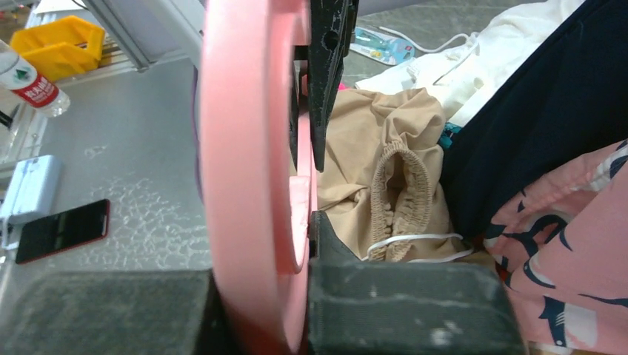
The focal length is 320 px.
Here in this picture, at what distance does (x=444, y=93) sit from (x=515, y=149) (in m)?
0.23

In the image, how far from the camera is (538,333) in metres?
0.35

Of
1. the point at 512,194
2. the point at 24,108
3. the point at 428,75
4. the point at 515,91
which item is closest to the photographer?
the point at 515,91

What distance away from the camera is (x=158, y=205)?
54.7cm

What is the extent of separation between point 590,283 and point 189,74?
29.14 inches

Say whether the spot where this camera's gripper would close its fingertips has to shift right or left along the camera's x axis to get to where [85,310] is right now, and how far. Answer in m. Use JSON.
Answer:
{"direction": "left", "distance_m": 0.017}

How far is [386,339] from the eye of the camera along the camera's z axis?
0.03 metres

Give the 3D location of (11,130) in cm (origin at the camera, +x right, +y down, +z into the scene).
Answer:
(-66.8, -9.8, 68.9)

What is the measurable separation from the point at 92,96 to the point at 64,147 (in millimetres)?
136

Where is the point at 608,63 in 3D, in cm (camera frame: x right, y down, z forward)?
(17.0, -6.6, 18.7)

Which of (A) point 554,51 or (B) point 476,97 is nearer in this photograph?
(A) point 554,51

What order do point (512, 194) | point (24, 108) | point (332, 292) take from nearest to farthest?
point (332, 292) → point (512, 194) → point (24, 108)

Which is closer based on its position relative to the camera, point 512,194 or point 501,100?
point 501,100

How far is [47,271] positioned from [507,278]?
2.197 ft

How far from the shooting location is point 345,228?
419 millimetres

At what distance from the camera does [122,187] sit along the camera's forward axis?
1.889ft

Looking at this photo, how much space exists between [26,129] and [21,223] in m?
0.25

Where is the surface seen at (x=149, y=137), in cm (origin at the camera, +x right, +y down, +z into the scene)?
(-33.3, -7.4, 62.6)

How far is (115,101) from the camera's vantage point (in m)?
0.69

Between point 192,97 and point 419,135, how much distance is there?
479mm

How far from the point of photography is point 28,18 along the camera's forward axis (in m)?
0.91

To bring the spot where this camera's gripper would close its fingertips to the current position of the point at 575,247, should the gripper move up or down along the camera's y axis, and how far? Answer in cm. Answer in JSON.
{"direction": "down", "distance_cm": 3.2}

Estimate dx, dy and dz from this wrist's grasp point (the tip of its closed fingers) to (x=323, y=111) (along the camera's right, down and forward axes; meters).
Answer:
(0.008, -0.054, 0.028)

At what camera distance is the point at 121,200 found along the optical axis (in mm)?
563

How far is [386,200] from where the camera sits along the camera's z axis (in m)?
0.42

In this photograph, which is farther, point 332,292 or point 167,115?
point 167,115

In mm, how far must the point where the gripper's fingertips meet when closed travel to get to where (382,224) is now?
276
